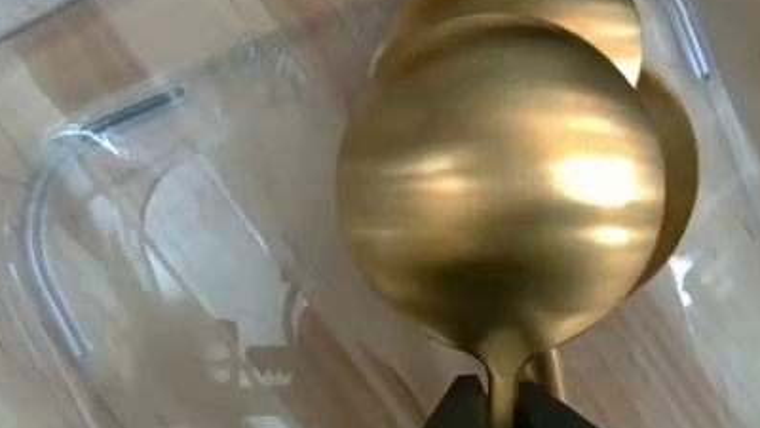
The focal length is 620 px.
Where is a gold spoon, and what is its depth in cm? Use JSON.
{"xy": [504, 183], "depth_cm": 9.0}
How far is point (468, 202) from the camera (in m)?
0.091
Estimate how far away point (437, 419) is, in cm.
8.7
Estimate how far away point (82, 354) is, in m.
0.120
